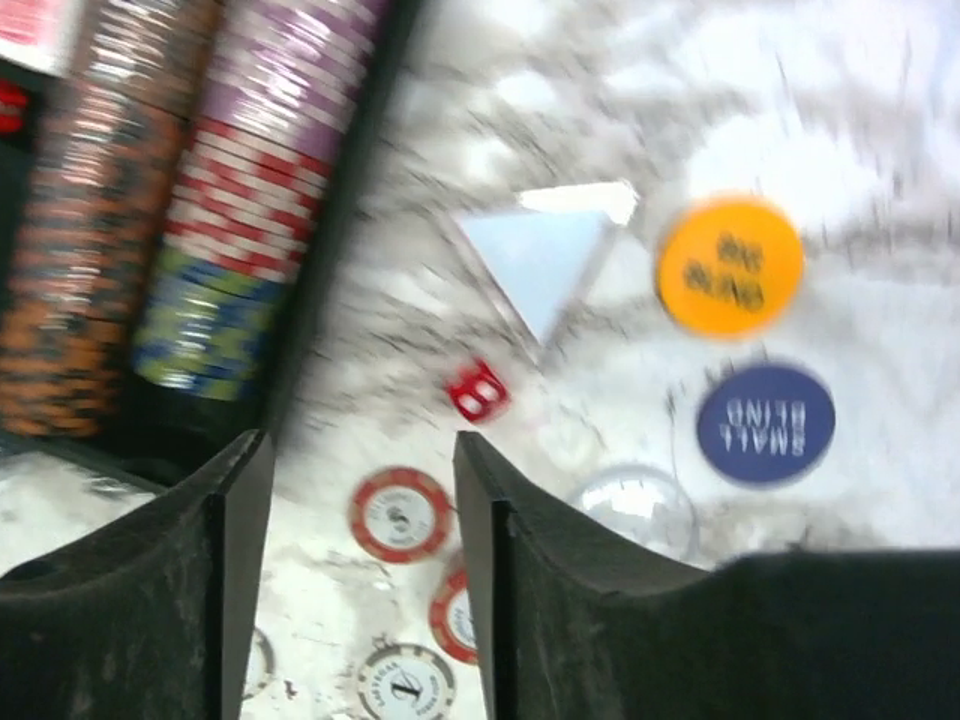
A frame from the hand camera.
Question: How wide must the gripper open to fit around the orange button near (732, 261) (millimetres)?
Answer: About 49 millimetres

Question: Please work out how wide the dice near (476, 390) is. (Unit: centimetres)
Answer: About 1.8 centimetres

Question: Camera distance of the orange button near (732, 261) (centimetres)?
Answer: About 22.5 centimetres

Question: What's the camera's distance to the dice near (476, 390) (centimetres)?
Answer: About 23.6 centimetres

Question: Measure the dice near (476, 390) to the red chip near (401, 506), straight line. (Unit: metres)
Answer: About 0.056 metres

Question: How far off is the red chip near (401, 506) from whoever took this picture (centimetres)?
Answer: About 25.3 centimetres

